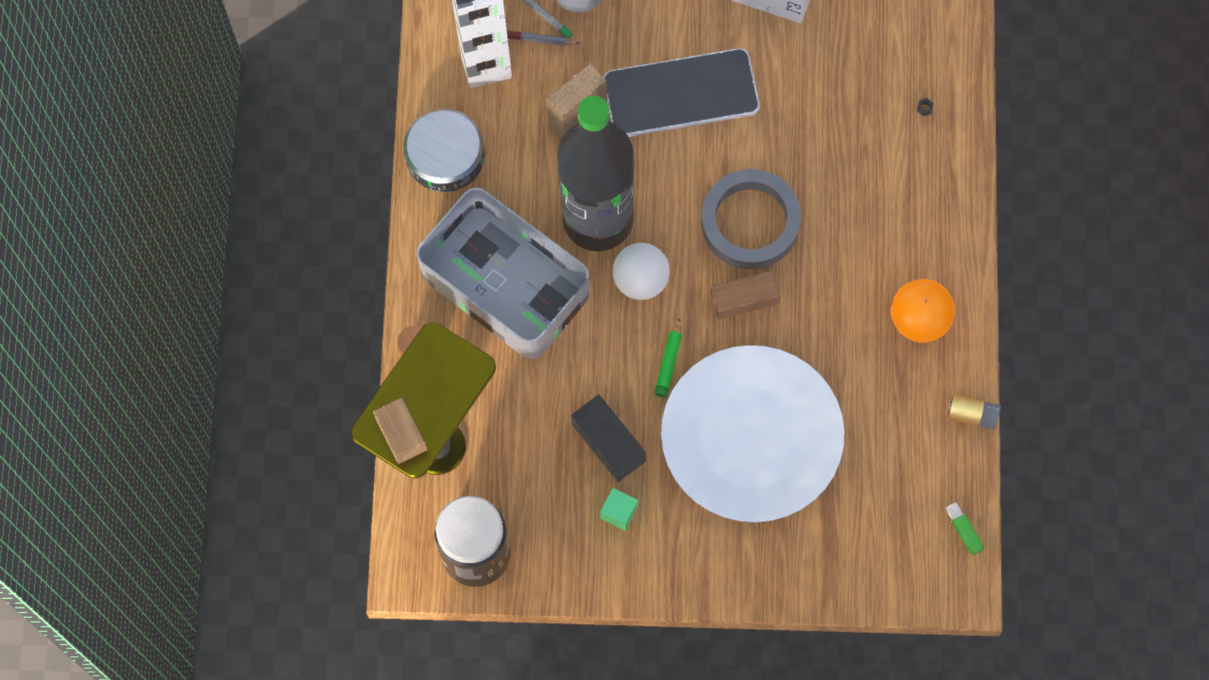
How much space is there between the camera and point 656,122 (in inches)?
111.02

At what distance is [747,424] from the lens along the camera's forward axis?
2.723 meters

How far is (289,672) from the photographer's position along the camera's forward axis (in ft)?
11.782

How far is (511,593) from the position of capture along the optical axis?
2.678m

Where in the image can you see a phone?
[682, 93]

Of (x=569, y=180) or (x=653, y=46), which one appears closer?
(x=569, y=180)

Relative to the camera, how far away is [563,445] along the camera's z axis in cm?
272.3

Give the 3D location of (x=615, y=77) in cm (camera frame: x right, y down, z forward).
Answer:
(1.2, -28.3, 283.6)

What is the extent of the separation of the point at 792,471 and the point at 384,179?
126.4cm

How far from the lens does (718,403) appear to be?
273.0 cm

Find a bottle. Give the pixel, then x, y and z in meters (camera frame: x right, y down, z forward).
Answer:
(596,178), at (-0.008, -0.159, 2.597)

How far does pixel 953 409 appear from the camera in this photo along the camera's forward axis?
270.4 centimetres

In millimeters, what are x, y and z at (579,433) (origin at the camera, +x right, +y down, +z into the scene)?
(-26, 96, 2720)

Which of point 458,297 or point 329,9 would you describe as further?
point 329,9

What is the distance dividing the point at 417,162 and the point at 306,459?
0.992 meters

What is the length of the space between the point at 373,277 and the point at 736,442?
3.798ft

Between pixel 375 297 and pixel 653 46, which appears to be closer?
pixel 653 46

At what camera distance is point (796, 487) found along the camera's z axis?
2694 millimetres

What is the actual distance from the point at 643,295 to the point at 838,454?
261mm
